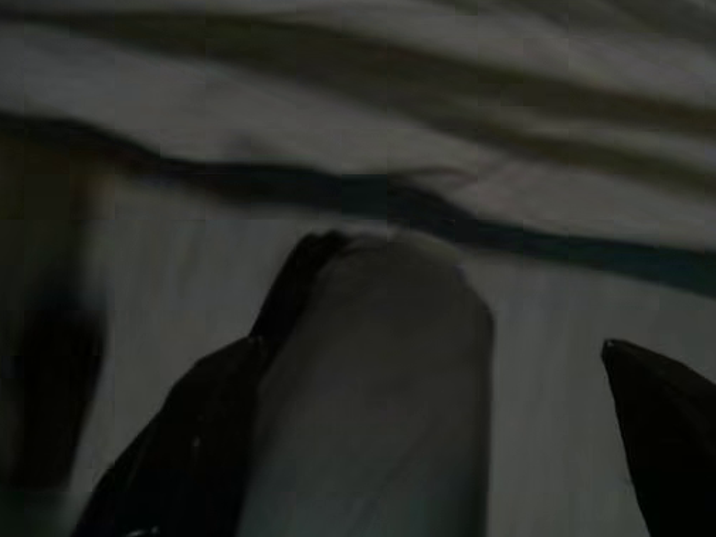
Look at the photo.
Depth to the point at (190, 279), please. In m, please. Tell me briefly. Seen from the camera, the point at (190, 279) lies at a depth of 0.517 meters.
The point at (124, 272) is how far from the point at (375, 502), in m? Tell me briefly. The straight-line distance between the point at (375, 502) and the point at (124, 272) is 0.463 meters.
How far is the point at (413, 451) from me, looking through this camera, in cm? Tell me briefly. The range from the camera to the point at (413, 451) is 11.6 centimeters.
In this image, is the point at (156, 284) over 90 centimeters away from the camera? No.
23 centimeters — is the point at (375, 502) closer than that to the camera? Yes.
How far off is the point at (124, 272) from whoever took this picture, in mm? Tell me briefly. The range from the camera to the point at (124, 272) is 515 millimeters.
